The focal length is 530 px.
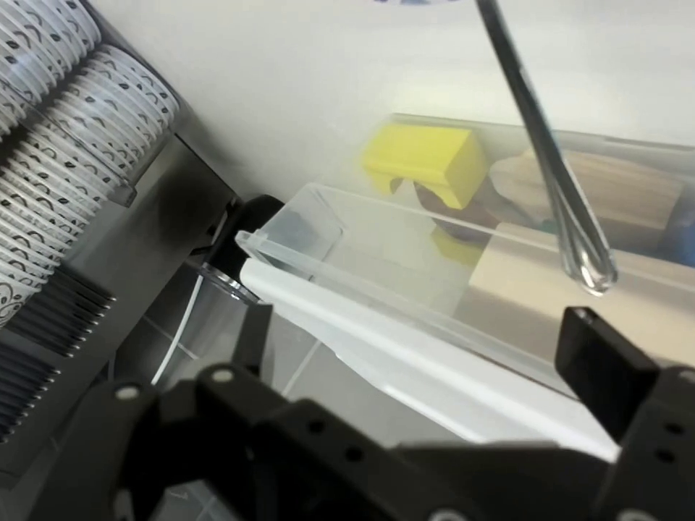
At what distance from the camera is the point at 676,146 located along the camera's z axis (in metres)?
0.215

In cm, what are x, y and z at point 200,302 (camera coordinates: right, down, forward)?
(-20.0, 5.7, 70.6)

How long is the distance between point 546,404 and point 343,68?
0.209 meters

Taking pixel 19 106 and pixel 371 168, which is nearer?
pixel 371 168

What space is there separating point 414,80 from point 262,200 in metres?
0.369

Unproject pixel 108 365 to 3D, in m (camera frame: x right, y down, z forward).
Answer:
(-0.327, 0.144, 0.709)

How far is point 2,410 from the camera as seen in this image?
56.6 centimetres

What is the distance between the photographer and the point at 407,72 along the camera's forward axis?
27.2cm

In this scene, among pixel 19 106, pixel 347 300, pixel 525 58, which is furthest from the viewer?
pixel 19 106

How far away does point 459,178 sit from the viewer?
28.1 centimetres

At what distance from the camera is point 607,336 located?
0.141 m

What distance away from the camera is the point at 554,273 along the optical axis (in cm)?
23.8

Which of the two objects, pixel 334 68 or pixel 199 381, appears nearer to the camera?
pixel 199 381

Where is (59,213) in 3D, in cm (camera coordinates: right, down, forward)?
(-25.4, -4.1, 45.3)

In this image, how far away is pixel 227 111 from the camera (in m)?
0.464

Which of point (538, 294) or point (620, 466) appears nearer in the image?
point (620, 466)

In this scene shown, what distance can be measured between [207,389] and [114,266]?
1.860 feet

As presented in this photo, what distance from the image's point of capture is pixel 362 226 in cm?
30.6

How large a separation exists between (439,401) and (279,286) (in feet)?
0.421

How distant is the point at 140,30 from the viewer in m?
0.423

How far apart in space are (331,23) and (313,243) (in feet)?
0.376

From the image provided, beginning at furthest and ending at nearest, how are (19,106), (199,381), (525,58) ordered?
(19,106) → (525,58) → (199,381)

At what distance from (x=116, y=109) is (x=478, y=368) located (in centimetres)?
40.6
